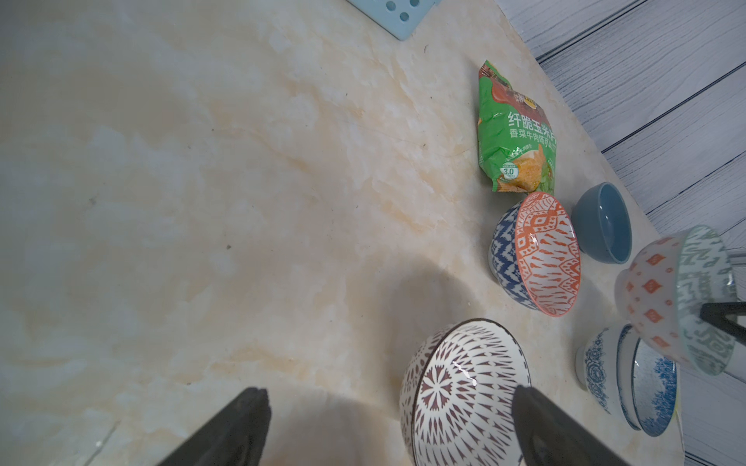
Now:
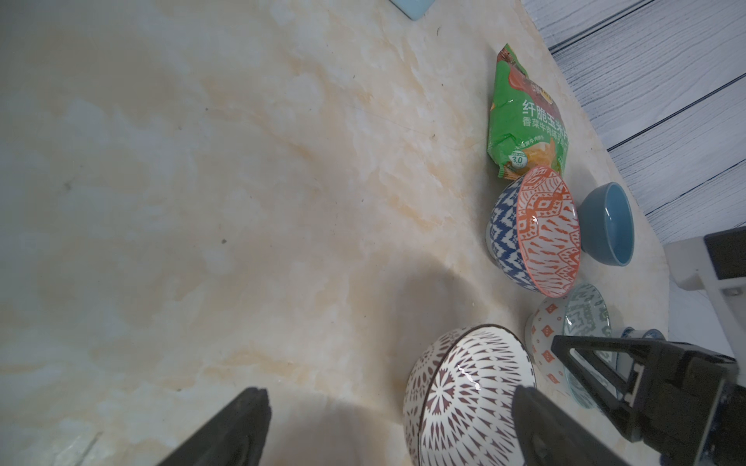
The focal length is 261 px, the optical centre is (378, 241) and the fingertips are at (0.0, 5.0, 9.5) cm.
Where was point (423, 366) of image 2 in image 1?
[416, 359]
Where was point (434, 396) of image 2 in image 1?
[432, 392]
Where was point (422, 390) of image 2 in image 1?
[415, 381]
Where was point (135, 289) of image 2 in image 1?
[149, 291]
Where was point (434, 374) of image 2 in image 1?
[425, 366]
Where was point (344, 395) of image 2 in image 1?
[344, 391]
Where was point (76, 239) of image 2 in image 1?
[98, 247]
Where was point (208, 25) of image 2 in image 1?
[213, 56]
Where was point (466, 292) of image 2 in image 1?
[461, 292]
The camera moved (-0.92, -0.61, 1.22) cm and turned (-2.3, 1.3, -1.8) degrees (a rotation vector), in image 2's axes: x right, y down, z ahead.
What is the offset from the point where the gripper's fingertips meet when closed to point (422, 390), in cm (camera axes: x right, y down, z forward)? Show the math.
In image 1: (415, 381)
Lens distortion: small
Corrected for the turn = (415, 381) rotated by (2.3, -1.3, 1.8) degrees = (404, 368)
Shift in y = 368 - 390 = -22 px
Pixels from centre = 368 - 241 = 127 px
Depth = (focal length * move down - pixels from centre * move ahead) / shift = (261 * (-0.61) - 127 * 1.22) / (-22) = (-159.21 - 154.94) / (-22) = -314.15 / (-22) = 14.3 cm
Right of the camera: about 2.4 cm
Down from the camera: about 7.6 cm
From the fingertips = (right, down, depth) - fingertips = (2.4, 7.6, 14.3) - (0.0, 5.0, 9.5) = (2.4, 2.6, 4.8) cm
Between the fingers? no
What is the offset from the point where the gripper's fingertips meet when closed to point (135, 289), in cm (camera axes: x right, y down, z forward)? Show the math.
In image 1: (149, 291)
Lens distortion: small
Corrected for the turn = (149, 291) rotated by (2.3, -1.3, 1.8) degrees = (138, 274)
Shift in y = 274 - 289 = -15 px
Pixels from centre = 274 - 241 = 33 px
Depth = (focal length * move down - pixels from centre * move ahead) / shift = (261 * (-0.61) - 33 * 1.22) / (-15) = (-159.21 - 40.26) / (-15) = -199.47 / (-15) = 13.3 cm
Right of the camera: about -12.5 cm
Down from the camera: about 2.2 cm
From the fingertips = (right, down, depth) - fingertips = (-12.5, 2.2, 13.3) - (0.0, 5.0, 9.5) = (-12.5, -2.8, 3.8) cm
Between the fingers? no
